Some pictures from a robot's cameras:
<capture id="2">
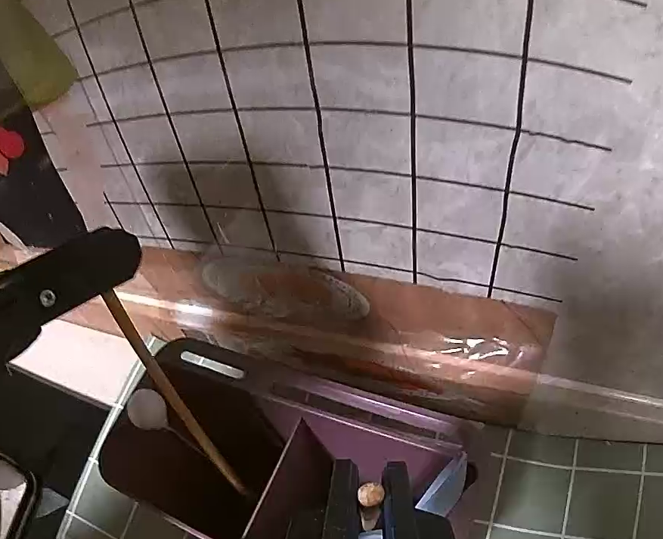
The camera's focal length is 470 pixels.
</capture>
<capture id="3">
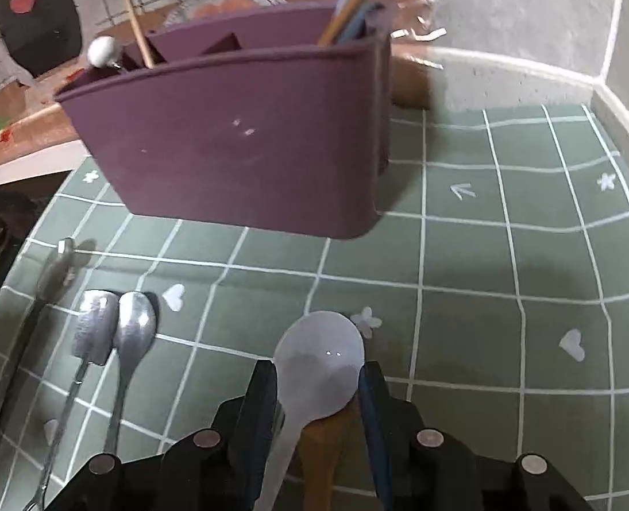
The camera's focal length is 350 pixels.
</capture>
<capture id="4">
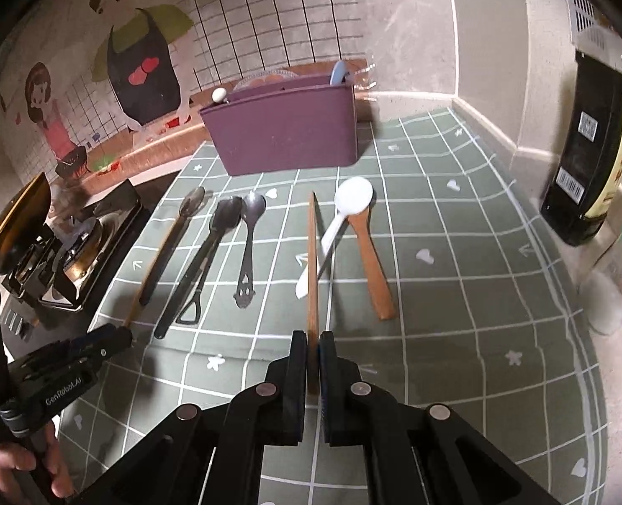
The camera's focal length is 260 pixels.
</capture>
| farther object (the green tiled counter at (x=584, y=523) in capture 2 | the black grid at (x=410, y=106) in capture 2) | green tiled counter |
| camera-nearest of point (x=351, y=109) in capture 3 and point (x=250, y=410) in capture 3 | point (x=250, y=410) in capture 3 |
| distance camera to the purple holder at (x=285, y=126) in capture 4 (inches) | 10.6 |
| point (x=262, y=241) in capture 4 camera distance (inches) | 9.3 |
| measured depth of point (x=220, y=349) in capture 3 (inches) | 6.1 |
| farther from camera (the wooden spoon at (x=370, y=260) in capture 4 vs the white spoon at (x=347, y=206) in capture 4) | white spoon |
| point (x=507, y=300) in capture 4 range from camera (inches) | 5.8 |
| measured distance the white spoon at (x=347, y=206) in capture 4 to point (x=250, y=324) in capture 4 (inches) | 5.2 |
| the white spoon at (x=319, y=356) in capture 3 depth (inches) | 5.4 |
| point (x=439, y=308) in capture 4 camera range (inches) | 6.2 |
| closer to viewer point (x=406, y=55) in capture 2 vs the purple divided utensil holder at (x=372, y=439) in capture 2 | point (x=406, y=55) in capture 2 |
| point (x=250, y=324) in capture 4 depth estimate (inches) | 7.0 |
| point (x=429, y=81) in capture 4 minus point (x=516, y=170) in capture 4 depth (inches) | 4.8 |
